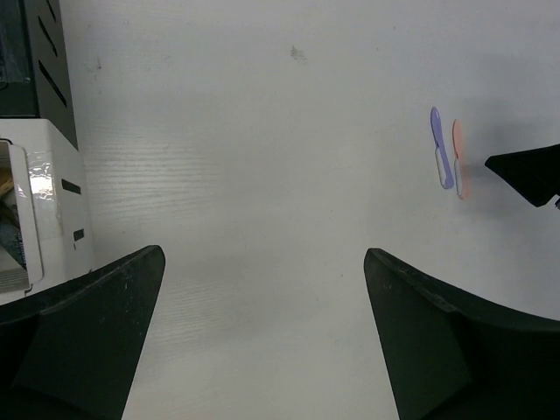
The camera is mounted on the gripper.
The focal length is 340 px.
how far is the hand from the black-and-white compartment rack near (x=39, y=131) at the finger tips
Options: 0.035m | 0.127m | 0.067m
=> 0.127m
